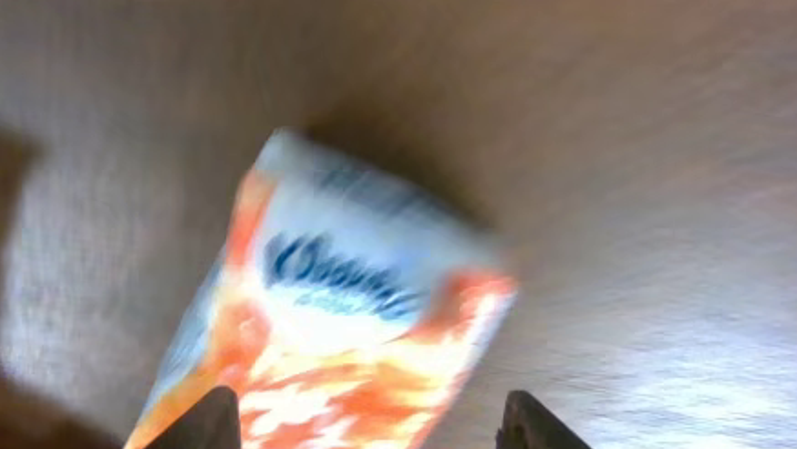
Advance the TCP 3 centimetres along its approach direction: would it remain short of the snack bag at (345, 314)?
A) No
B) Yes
A
